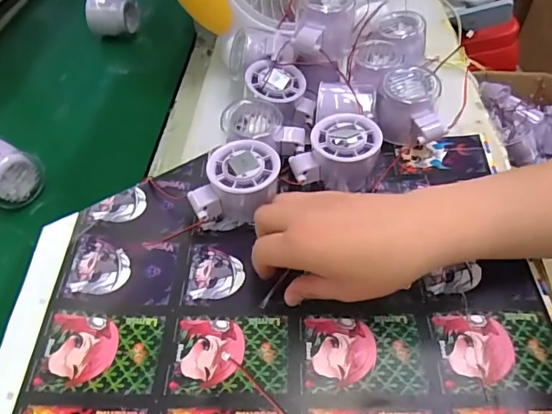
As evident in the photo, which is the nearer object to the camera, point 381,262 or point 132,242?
point 381,262

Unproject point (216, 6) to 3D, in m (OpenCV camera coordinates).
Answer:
(-0.062, -0.208, 0.475)

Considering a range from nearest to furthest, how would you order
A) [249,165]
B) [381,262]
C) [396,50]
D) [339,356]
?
1. [381,262]
2. [339,356]
3. [249,165]
4. [396,50]

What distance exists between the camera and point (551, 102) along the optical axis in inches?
39.92

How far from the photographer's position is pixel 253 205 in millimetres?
379

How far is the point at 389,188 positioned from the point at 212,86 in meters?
0.24

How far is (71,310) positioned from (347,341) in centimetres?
20.5

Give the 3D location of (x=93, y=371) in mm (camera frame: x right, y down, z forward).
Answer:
(-127, 115, 318)

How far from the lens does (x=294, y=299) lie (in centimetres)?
34.1

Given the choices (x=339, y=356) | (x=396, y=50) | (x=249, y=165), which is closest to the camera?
(x=339, y=356)

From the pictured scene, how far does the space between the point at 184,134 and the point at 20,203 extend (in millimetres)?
172

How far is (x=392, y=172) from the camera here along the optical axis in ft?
1.42

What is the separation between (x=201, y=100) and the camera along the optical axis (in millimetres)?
517

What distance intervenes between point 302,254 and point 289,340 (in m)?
0.07

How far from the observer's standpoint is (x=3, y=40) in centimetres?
72.3

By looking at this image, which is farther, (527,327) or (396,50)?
(396,50)

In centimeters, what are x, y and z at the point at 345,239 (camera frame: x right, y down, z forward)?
(4.2, 2.0, 28.0)

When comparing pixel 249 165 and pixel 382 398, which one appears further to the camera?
pixel 249 165

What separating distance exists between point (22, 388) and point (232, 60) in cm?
36.4

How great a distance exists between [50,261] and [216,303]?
0.441 ft

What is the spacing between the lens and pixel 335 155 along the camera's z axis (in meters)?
0.38

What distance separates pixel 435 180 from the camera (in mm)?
417

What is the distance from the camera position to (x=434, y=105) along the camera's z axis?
1.398 ft
